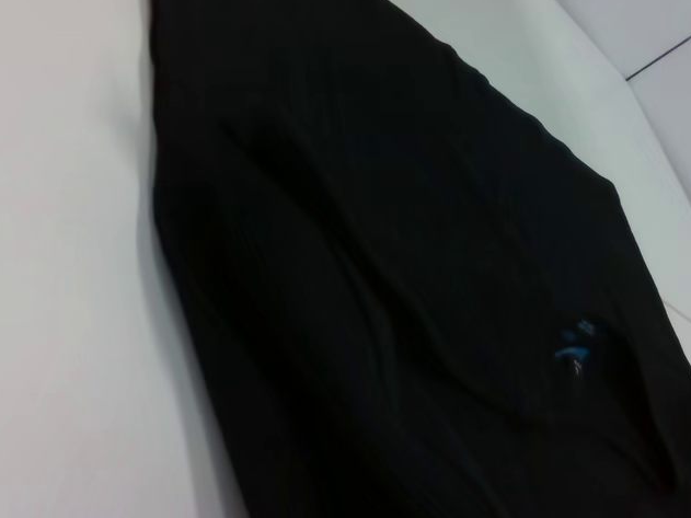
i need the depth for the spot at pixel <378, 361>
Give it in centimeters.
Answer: 24.0
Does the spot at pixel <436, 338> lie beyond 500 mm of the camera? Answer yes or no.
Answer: no
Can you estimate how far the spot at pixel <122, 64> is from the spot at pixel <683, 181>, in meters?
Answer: 0.944
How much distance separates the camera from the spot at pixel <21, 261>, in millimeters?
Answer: 170
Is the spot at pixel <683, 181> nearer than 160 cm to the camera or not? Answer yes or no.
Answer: yes
